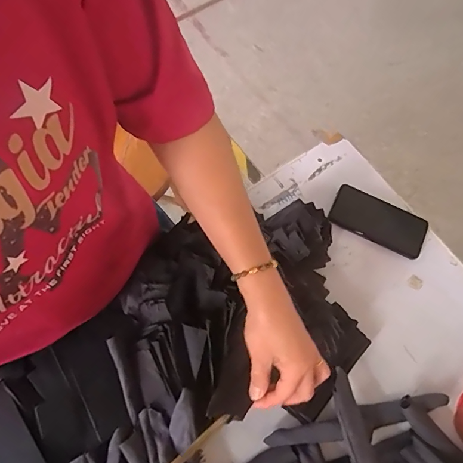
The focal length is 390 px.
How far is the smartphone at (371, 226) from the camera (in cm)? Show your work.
Edges: (333, 201), (423, 243)
Physical span across the view ≈ 17.3 cm
Apparent span = sqrt((423 - 333)^2 + (243 - 201)^2) = 99 px
Depth = focal length * physical span / apparent span = 390 * 17.3 / 99 = 68.2 cm
